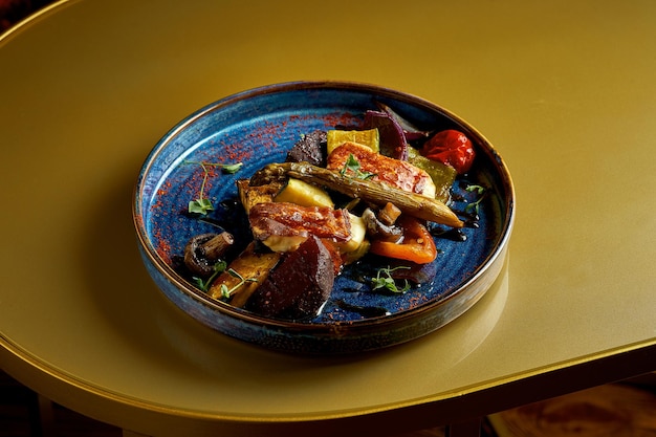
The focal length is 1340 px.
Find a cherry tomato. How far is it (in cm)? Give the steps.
Pixel: (451, 150)
Edges: (427, 141), (473, 158)
Span in pixels = √((473 - 427)² + (158 - 141)²) = 49 px
Physical span ≈ 3.3 cm
Distance = focal length · physical span / span in pixels = 1340 · 3.3 / 49 = 90.2 cm
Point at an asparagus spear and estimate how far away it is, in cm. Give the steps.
Pixel: (362, 190)
Edges: (261, 169), (462, 223)
Span in pixels = √((462 - 261)² + (223 - 169)²) = 208 px
Physical span ≈ 13.4 cm
Distance = focal length · physical span / span in pixels = 1340 · 13.4 / 208 = 86.3 cm
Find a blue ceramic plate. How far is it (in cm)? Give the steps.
Pixel: (351, 292)
Edges: (140, 176), (502, 261)
Span in pixels = √((502 - 140)² + (261 - 176)²) = 372 px
Physical span ≈ 24.1 cm
Distance = focal length · physical span / span in pixels = 1340 · 24.1 / 372 = 86.8 cm
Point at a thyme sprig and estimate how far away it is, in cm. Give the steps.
Pixel: (202, 200)
Edges: (193, 213), (221, 162)
Span in pixels = √((221 - 193)² + (213 - 162)²) = 58 px
Physical span ≈ 3.8 cm
Distance = focal length · physical span / span in pixels = 1340 · 3.8 / 58 = 87.8 cm
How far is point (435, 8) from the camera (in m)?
1.124
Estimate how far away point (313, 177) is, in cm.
87.1
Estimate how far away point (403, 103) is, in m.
0.948
